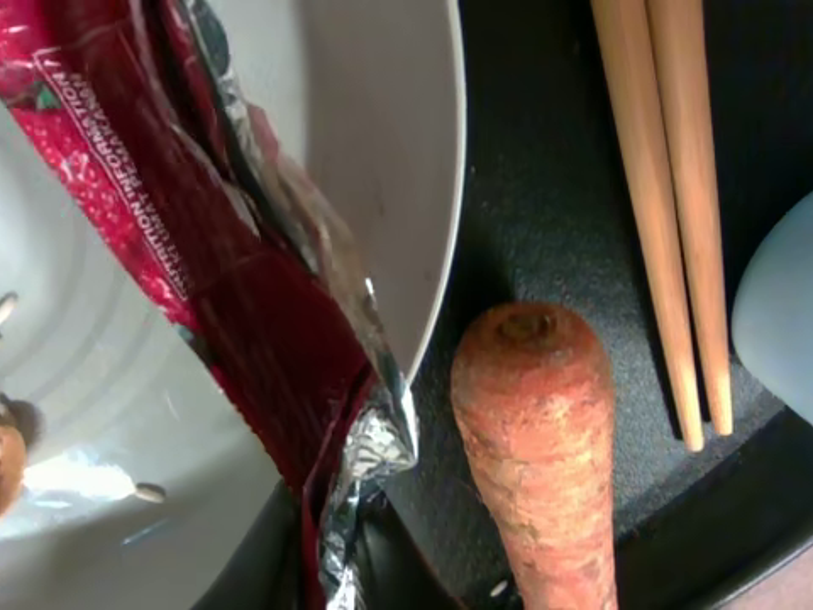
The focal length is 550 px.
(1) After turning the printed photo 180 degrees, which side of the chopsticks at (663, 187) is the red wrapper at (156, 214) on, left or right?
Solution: Right.
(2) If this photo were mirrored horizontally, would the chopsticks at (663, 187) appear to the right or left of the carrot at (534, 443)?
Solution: Left.
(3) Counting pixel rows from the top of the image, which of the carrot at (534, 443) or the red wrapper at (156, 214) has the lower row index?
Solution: The red wrapper.
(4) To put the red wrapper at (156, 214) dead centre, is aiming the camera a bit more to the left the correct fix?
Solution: Yes.
